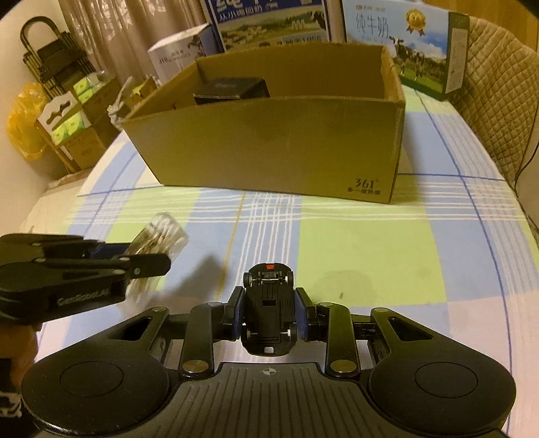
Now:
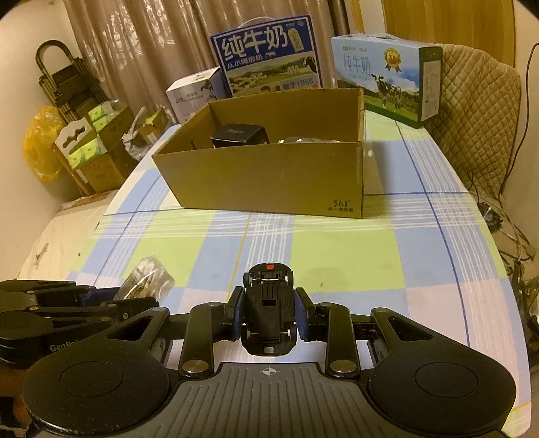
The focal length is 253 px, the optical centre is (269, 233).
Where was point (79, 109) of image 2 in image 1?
[65, 84]
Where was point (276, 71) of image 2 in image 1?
[278, 25]
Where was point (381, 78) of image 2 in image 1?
[400, 42]
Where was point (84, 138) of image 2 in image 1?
[69, 113]
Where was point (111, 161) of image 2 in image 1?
[96, 135]
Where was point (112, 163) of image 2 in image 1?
[96, 137]
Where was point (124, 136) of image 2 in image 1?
[109, 108]
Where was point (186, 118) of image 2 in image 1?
[170, 79]
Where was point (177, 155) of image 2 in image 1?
[150, 118]
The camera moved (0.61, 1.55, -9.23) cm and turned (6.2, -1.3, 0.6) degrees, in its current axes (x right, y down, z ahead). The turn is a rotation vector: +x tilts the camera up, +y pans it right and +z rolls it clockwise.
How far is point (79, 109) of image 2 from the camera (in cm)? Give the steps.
Match in image 1: (65, 84)
Lens distortion: too large to triangulate
Estimated depth ≈ 130.6 cm
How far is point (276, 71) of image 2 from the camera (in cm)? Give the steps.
Match in image 1: (278, 25)
Lens distortion: too large to triangulate
Estimated depth ≈ 48.7 cm
